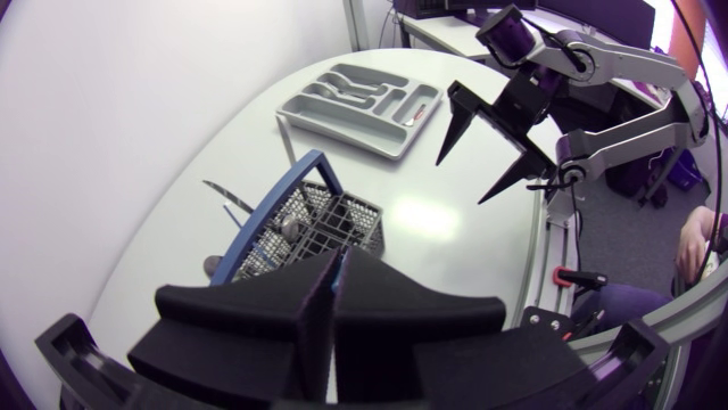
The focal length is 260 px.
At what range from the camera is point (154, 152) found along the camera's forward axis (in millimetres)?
569

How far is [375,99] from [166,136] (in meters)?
0.60

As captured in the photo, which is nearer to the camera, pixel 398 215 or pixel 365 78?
pixel 398 215

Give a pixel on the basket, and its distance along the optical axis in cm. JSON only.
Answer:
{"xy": [331, 222], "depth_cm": 33.8}

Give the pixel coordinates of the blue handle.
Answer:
[338,271]

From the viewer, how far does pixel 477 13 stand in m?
1.08

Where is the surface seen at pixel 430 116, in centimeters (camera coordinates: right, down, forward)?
(19.4, -17.3, 61.3)

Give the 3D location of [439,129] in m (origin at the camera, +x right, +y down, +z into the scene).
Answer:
(0.206, -0.134, 0.581)

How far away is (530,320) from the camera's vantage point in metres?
0.26

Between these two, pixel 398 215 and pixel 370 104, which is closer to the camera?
pixel 398 215

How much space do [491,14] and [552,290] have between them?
1494 mm

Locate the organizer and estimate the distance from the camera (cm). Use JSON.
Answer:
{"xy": [342, 114], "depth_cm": 63.0}

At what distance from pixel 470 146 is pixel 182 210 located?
722 mm

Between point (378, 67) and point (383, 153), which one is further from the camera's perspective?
point (378, 67)

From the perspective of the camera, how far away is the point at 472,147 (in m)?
0.53

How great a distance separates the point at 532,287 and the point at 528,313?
45 millimetres

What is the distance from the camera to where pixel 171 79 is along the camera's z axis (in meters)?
0.55

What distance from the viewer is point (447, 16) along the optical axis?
113.7 centimetres

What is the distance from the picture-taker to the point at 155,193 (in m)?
0.60

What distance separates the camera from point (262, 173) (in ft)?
1.93
